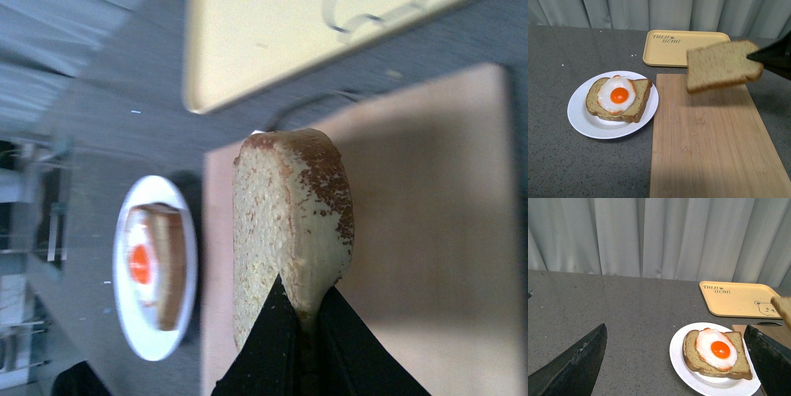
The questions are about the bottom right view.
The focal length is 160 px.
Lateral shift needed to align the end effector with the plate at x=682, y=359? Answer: In the left-right direction, the plate at x=682, y=359 is displaced from the claw by 42 millimeters right.
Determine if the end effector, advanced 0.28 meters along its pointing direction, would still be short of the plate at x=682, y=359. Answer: no
